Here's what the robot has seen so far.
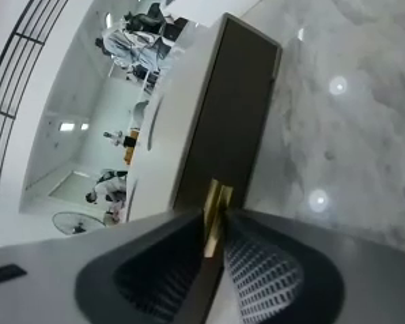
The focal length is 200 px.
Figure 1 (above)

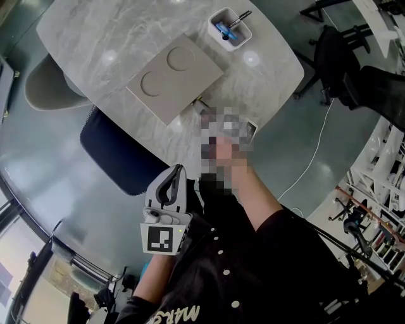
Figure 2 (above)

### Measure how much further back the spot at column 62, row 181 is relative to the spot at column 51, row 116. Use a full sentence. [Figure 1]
Relative to the camera, the spot at column 62, row 181 is deeper than the spot at column 51, row 116 by 1.81 m.

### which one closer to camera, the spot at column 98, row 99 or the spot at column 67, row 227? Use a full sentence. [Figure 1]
Looking at the spot at column 98, row 99 and the spot at column 67, row 227, the camera sits closer to the spot at column 67, row 227.

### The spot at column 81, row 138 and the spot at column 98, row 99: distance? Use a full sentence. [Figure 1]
Between the spot at column 81, row 138 and the spot at column 98, row 99, the distance is 1.40 m.

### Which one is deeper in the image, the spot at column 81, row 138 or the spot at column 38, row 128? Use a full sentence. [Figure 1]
Comparing how far the spot at column 38, row 128 and the spot at column 81, row 138 are from the camera, the farther is the spot at column 81, row 138.

